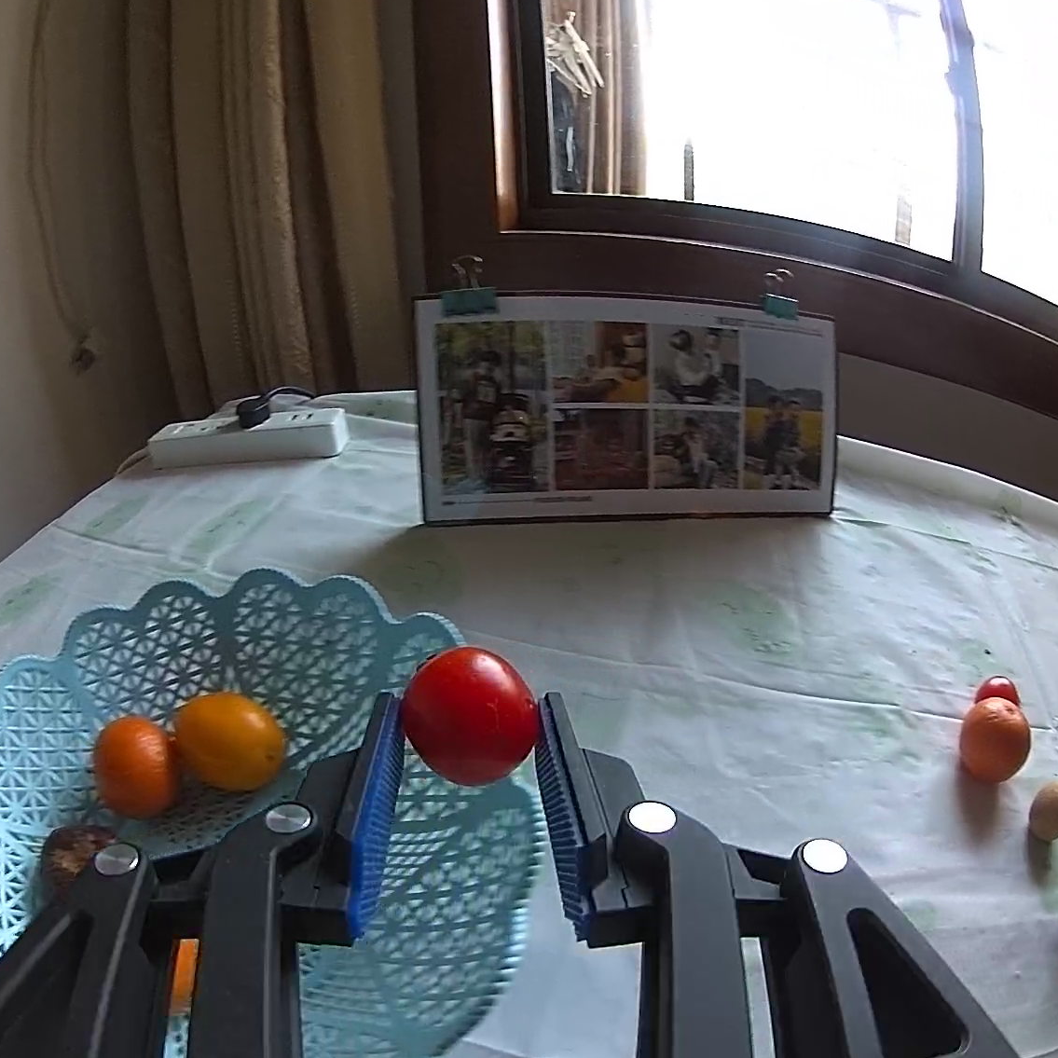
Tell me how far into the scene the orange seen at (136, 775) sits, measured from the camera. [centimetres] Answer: Approximately 16.9 cm.
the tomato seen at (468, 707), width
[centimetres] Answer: Approximately 2.6 cm.
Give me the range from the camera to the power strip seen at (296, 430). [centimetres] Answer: Approximately 45.4 cm.
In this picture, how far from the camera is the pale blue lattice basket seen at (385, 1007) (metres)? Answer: Approximately 0.119 m.
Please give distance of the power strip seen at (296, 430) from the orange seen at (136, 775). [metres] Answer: Approximately 0.343 m.
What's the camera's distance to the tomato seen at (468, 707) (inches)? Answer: Approximately 4.3 in.
